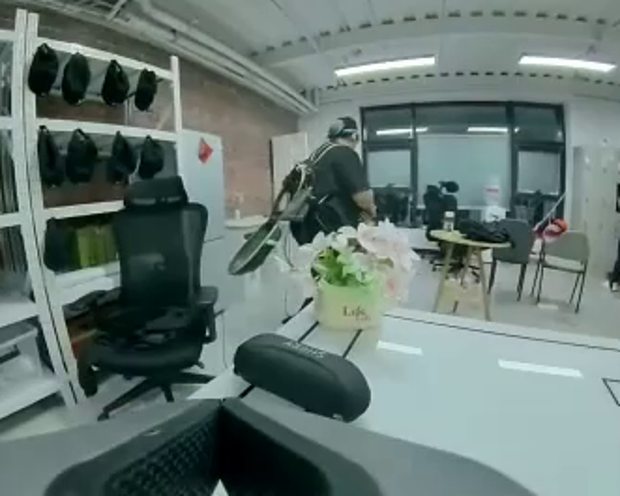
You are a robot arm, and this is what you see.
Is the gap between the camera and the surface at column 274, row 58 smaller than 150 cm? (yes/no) no
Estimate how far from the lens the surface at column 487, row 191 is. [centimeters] 432 cm
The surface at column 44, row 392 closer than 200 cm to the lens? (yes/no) yes
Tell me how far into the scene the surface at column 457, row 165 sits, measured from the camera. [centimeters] 443 cm
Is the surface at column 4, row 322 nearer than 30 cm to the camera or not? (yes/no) no
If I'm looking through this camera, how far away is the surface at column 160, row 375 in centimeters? 95 cm
